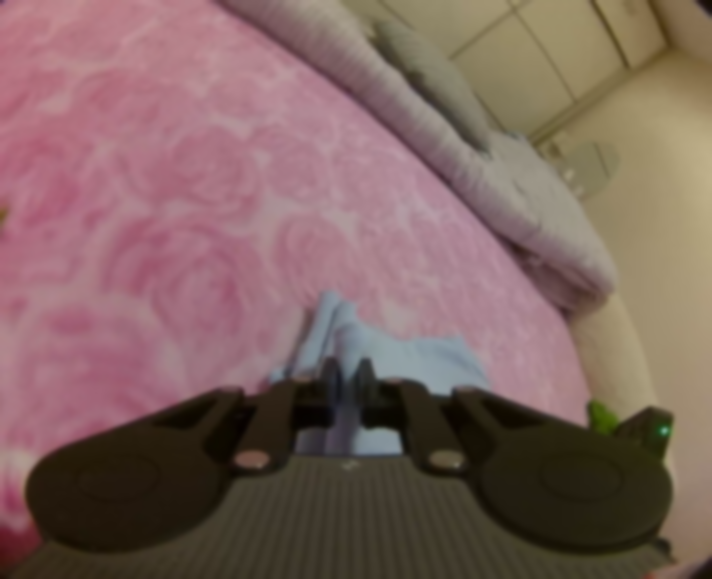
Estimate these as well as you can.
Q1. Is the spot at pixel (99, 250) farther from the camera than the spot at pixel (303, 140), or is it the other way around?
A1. spot at pixel (303, 140)

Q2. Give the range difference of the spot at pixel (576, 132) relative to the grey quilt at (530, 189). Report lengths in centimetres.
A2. 67.5

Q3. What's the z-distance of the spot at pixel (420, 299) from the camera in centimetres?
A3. 38.2

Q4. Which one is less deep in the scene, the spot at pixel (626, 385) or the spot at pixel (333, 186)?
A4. spot at pixel (333, 186)

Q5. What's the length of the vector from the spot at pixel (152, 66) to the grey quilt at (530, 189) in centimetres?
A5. 102.8

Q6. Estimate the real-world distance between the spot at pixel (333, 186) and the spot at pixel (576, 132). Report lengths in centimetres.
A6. 208.2

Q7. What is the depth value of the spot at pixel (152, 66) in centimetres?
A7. 24.3

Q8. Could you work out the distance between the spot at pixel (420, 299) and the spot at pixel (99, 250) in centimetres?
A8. 32.5

